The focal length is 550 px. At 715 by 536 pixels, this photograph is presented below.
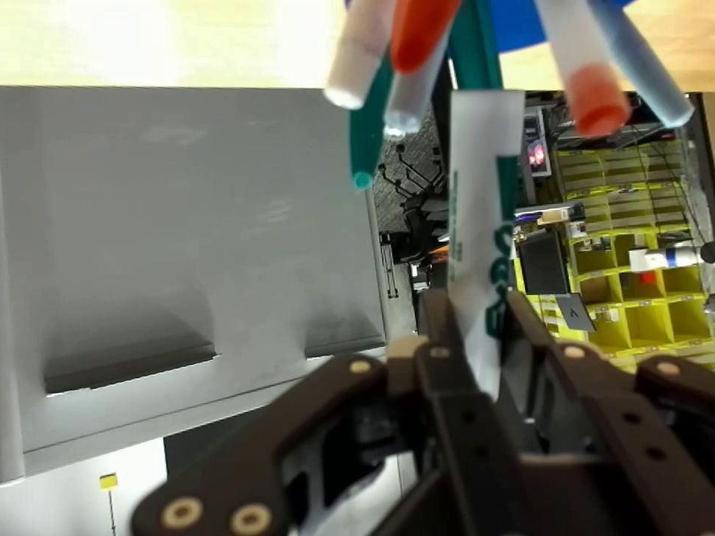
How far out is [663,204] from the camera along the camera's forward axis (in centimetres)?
360.6

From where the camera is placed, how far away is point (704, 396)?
0.107 metres

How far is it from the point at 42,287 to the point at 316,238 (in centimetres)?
75.5

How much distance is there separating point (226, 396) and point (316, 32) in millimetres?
1145

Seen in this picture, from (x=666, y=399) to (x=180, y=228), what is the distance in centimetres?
118.8

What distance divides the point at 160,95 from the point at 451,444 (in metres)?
1.254

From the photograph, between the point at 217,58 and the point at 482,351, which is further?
the point at 217,58

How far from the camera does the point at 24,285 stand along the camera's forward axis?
96.1 cm

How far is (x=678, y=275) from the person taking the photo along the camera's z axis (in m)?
3.693

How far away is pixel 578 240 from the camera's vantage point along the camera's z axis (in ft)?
11.868

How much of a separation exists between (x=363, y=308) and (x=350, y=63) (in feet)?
5.617

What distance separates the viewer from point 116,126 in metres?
1.104

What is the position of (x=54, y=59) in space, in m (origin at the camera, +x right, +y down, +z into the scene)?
(-0.180, -0.124, 0.333)

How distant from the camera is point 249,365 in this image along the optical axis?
139.1 cm

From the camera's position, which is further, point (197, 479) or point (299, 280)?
point (299, 280)

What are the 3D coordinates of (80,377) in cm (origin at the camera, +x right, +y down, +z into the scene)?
(-52.6, 20.8, 106.2)

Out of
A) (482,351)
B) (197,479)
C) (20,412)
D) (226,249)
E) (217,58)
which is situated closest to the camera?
(197,479)

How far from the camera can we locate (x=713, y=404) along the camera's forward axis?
105mm

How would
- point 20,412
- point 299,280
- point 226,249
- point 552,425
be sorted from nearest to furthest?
point 552,425, point 20,412, point 226,249, point 299,280

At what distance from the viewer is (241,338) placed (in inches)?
53.65

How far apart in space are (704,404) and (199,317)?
1224 mm

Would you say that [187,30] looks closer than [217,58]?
Yes

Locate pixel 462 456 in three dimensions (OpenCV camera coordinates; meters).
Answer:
(0.016, 0.030, 0.085)
